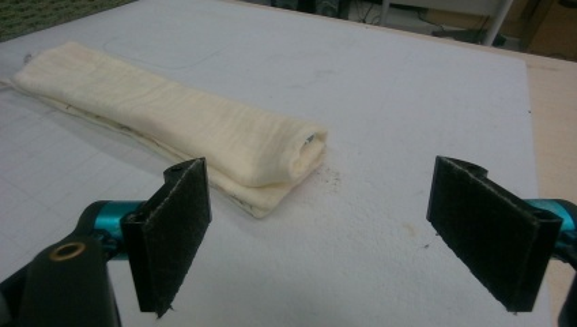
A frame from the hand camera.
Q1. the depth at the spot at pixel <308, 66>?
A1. 32.9cm

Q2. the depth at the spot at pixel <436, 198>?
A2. 9.6cm

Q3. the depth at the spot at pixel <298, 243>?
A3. 16.9cm

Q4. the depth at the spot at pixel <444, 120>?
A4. 25.7cm

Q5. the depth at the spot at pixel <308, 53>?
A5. 35.2cm

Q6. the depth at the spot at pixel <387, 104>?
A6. 27.4cm

